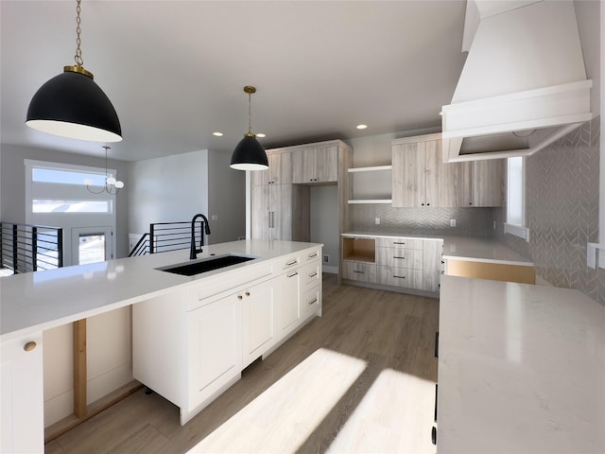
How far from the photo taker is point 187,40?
2070mm

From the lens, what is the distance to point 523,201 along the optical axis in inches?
83.8

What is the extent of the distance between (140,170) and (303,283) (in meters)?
6.85

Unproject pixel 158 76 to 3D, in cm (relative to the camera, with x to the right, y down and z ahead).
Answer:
(-152, -159, 262)

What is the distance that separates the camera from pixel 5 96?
121 inches

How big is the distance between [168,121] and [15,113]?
2.08m

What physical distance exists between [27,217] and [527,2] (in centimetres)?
841

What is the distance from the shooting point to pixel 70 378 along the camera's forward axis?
1519mm

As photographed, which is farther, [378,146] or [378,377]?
[378,146]

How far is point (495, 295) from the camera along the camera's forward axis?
1142 millimetres

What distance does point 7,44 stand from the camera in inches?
83.0

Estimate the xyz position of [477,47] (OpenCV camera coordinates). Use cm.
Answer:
(88, -90, 125)

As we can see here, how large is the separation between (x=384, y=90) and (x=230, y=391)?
333 cm

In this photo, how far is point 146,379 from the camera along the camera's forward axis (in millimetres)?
1680

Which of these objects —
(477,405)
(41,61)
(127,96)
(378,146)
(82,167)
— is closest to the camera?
(477,405)

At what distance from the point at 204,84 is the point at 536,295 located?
10.9 ft

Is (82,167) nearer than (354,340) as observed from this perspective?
No

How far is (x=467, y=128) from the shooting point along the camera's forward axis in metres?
1.17

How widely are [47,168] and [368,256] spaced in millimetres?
7550

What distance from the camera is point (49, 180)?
590cm

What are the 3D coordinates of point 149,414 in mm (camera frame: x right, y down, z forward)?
(-957, 1176, 1562)

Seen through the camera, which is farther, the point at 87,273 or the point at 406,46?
the point at 406,46

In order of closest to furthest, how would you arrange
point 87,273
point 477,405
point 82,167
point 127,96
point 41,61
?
point 477,405 → point 87,273 → point 41,61 → point 127,96 → point 82,167
